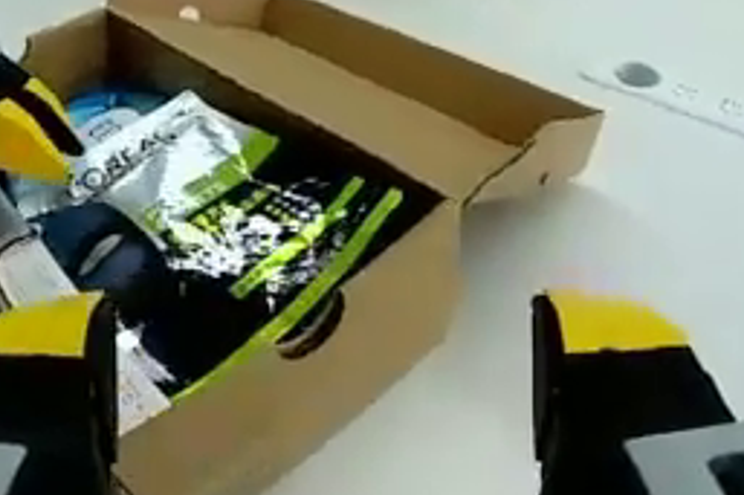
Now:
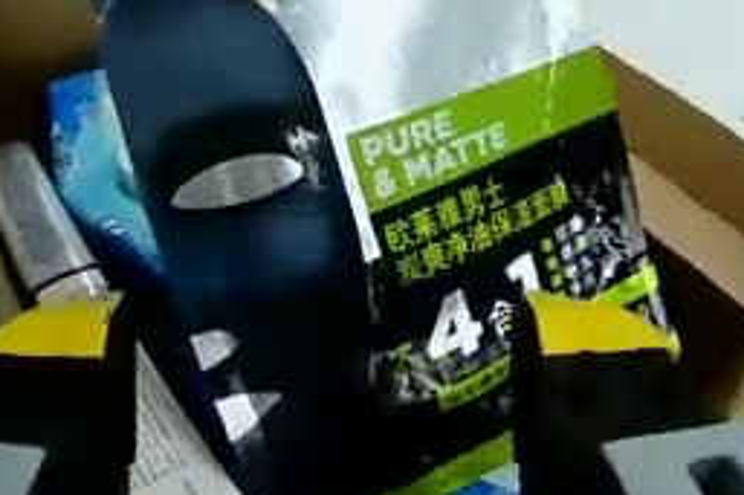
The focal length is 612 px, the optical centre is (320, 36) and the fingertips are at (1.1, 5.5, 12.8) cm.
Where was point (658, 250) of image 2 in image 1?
[373, 163]
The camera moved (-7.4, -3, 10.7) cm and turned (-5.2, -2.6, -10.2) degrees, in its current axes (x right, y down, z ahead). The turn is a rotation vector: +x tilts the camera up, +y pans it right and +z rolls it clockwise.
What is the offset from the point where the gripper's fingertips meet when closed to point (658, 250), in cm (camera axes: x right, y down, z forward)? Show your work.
In image 1: (373, 163)
Lens distortion: too large to triangulate
Depth by eye ≈ 14.7 cm
Right of the camera ≈ 9.6 cm
Down from the camera ≈ 6.1 cm
From the fingertips = (right, down, depth) - fingertips = (9.6, 6.1, 14.7) - (1.1, 5.5, 12.8) = (8.5, 0.6, 1.9) cm
Is that point where the fingertips would close? no
